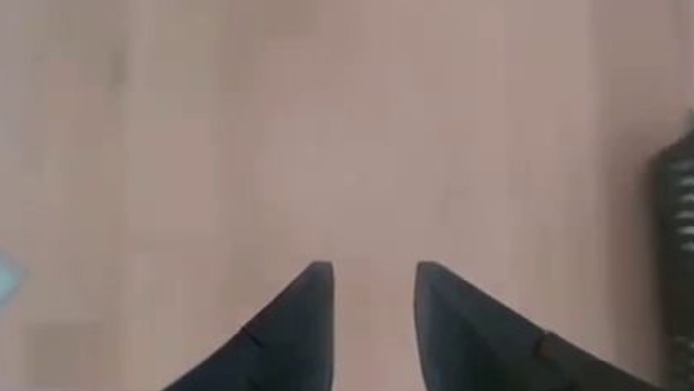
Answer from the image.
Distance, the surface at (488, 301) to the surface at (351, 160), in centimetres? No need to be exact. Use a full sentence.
The direct distance between the surface at (488, 301) and the surface at (351, 160) works out to 18 cm.
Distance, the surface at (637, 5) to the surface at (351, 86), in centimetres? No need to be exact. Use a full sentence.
The direct distance between the surface at (637, 5) and the surface at (351, 86) works out to 16 cm.
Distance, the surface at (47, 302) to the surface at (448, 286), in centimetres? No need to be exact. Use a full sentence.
The direct distance between the surface at (47, 302) and the surface at (448, 286) works out to 22 cm.
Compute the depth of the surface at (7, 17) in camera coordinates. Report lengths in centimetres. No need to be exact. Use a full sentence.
From the viewpoint of this photo, the surface at (7, 17) is 26 cm away.
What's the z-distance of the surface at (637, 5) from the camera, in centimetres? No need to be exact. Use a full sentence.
From the lens, the surface at (637, 5) is about 29 cm away.
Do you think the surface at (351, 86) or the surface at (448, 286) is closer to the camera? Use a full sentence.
Checking the surface at (351, 86) against the surface at (448, 286), the one with less depth is the surface at (448, 286).
